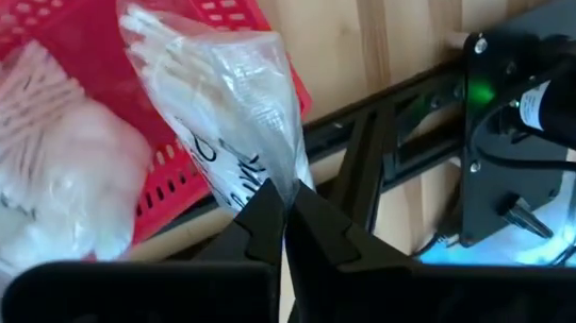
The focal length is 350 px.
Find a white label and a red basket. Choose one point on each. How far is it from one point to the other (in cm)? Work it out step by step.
White label: pixel (530, 101), depth ≈ 24.2 cm
Red basket: pixel (54, 7), depth ≈ 15.1 cm
Offset across the image ≈ 28.6 cm
Depth offset = 24.2 - 15.1 = 9.1 cm
Straight-line distance = sqrt(offset across the image^2 + depth offset^2) = sqrt(28.6^2 + 9.1^2) = 30.0 cm
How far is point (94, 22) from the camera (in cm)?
17.2
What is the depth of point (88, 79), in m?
0.18
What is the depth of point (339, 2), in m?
0.22
